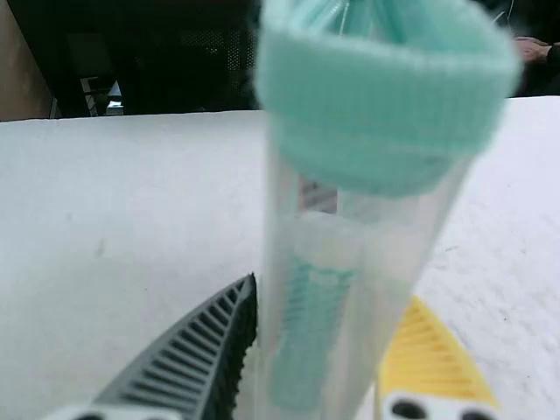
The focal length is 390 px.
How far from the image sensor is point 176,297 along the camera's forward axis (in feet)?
0.916

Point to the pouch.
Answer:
(350, 263)

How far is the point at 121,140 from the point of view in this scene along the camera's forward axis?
0.427m

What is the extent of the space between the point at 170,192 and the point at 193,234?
6.1 centimetres

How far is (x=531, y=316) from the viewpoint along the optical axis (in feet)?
0.958

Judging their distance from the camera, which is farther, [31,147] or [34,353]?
[31,147]

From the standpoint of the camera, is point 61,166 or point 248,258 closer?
point 248,258

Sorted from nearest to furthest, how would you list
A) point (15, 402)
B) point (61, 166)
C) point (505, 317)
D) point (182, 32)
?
point (15, 402), point (505, 317), point (61, 166), point (182, 32)

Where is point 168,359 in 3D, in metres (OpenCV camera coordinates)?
(-0.025, 0.032, 0.088)

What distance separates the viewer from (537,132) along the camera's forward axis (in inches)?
19.59

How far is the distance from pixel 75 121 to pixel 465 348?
1.470ft

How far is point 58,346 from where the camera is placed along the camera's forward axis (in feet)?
0.817

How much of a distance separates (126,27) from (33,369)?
1.588 feet

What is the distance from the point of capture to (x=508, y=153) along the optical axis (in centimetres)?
45.8

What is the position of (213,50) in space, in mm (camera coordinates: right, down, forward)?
(-104, -248, 595)

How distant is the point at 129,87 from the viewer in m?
0.633

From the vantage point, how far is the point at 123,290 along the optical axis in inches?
11.11

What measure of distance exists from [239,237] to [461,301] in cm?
17.9
